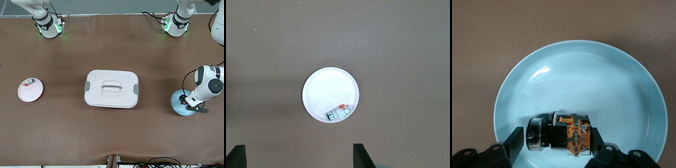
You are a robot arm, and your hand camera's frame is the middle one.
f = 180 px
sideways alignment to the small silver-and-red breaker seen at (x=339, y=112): right by 0.10 metres
